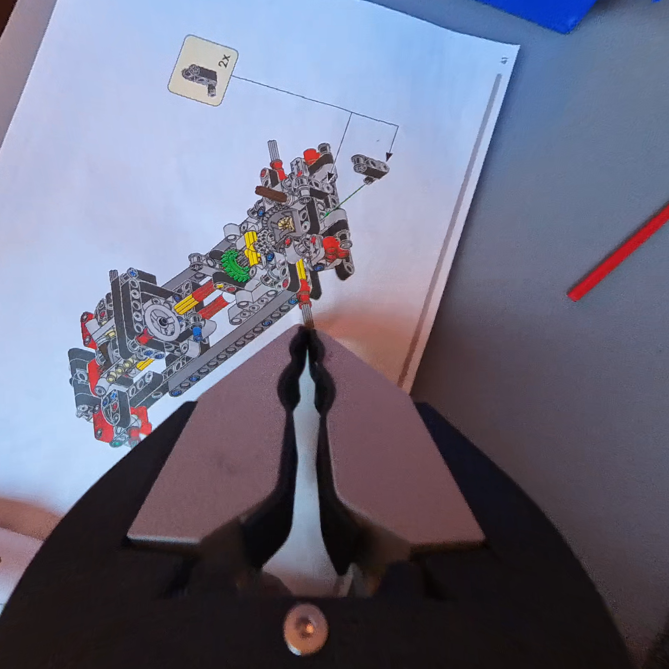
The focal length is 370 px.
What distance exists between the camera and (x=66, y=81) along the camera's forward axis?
16.4 cm

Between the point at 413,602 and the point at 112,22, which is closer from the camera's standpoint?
the point at 413,602

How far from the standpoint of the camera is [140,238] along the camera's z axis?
155 millimetres

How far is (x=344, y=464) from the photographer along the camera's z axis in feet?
0.25

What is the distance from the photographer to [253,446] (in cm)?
8.0

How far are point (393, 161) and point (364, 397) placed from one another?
0.12 meters

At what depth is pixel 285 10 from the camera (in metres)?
0.18

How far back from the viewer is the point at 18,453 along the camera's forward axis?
135 millimetres

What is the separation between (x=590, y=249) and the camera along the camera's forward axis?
0.17 metres

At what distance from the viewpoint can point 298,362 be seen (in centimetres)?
12.2

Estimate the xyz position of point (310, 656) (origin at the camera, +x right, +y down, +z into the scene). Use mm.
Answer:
(-3, 41, 44)

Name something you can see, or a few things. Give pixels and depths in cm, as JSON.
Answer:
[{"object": "open instruction booklet", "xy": [153, 173], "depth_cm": 16.0}]

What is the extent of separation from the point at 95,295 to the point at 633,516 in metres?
0.24

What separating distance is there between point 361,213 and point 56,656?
0.523 feet

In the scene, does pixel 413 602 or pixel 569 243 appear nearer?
pixel 413 602

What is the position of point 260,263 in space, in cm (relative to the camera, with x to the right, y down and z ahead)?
(-3.2, -2.8, 15.7)

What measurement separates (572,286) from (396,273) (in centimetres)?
7.4

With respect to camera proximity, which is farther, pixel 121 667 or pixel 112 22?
pixel 112 22
